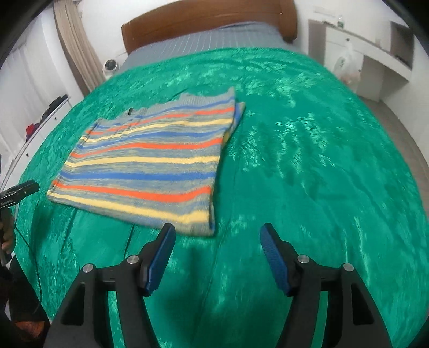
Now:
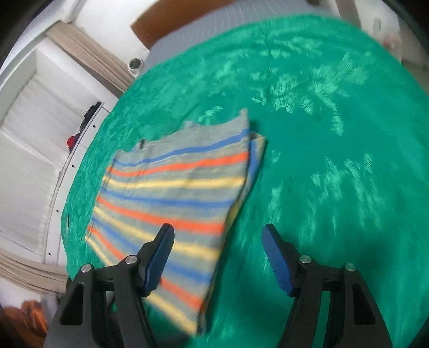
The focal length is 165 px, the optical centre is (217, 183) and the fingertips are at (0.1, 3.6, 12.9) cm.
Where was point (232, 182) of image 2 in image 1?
[223, 120]
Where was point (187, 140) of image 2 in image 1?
[184, 102]
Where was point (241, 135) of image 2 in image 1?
[229, 99]
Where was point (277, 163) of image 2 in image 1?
[253, 116]
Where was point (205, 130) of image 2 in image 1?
[199, 98]
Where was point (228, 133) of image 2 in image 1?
[218, 99]
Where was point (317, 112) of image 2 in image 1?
[278, 97]
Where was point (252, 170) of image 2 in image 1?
[237, 117]
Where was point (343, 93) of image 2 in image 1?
[296, 90]
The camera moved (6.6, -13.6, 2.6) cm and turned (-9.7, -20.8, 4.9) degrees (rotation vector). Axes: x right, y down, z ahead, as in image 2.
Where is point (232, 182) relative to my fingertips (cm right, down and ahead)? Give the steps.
Match in image 1: (223, 120)
Lens distortion: small
Without the rotation = (223, 120) rotated by (9.7, 20.8, -4.9) degrees = (282, 75)
Disparity in y = 75 - 182 = -107 px
Pixels from centre = 75 - 183 = -108 px
Depth = (focal length * move down - pixels from centre * move ahead) / disparity = (165 * (-13.6) - (-108) * 2.6) / (-107) = (-2244 - (-280.8)) / (-107) = -1963.2 / (-107) = 18.3 cm
Right of the camera = (x - centre x) * depth / focal length = (232 - 217) * 18.3 / 165 = 1.7 cm
Down from the camera = (y - centre y) * depth / focal length = (182 - 183) * 18.3 / 165 = -0.1 cm
From the fingertips = (right, down, depth) - fingertips = (1.7, -0.1, 18.3) - (0.1, 3.6, 12.9) = (1.6, -3.7, 5.4) cm
If I closed now, would that point be between the fingertips? no
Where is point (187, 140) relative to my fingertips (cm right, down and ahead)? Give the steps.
Match in image 1: (184, 102)
Lens distortion: too large to triangulate
Depth ≈ 24.1 cm
Right of the camera ≈ -4.5 cm
Down from the camera ≈ -6.4 cm
From the fingertips = (right, down, depth) - fingertips = (-4.5, -6.4, 24.1) - (0.1, 3.6, 12.9) = (-4.6, -10.0, 11.2) cm
If I closed now, would that point be between the fingertips? no
